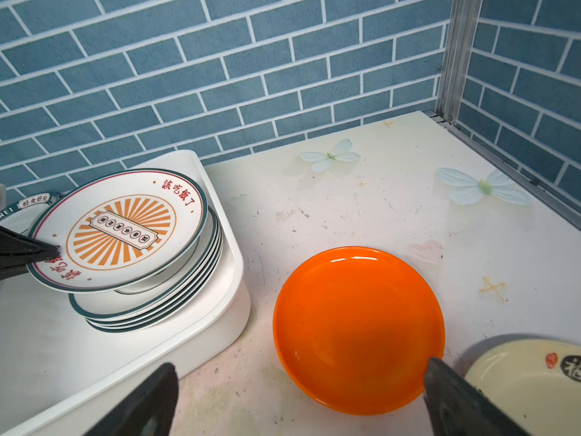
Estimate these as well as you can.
please estimate depth for pixel column 111, row 135
(Unit: centimetres) Round it. Use a full sentence. The camera's distance to pixel column 111, row 135 comes out to 53 cm.
As seen in the photo, which lies farther from the camera: pixel column 564, row 226 or pixel column 541, row 190? Use a full sentence. Comparing pixel column 541, row 190 and pixel column 564, row 226, the more distant object is pixel column 541, row 190.
With pixel column 395, row 328 as zero, what's the depth of pixel column 396, row 101? (Unit: centimetres) Round it. Use a full sentence. The difference in camera distance, pixel column 396, row 101 minus pixel column 395, row 328, is 31 cm.
Give me the range from the camera to pixel column 76, row 259. (Unit: centimetres) Round it. Use a full sentence. The depth at pixel column 76, row 259 is 26 cm.
How far into the scene is pixel column 478, row 226, counting from the camera? (Unit: centimetres) Round it. Use a full sentence. The z-distance from the camera to pixel column 478, row 226 is 29 cm.
I want to know how far pixel column 396, row 101 is from pixel column 541, row 190. (Unit: centimetres) Round it. Use a full sentence. A straight line from pixel column 396, row 101 to pixel column 541, row 190 would be 30 cm long.
Length of the straight line joining pixel column 395, row 328 and pixel column 111, row 135? (Unit: centimetres) Round it. Use a full sentence. Measured point to point, pixel column 395, row 328 and pixel column 111, row 135 are 61 cm apart.
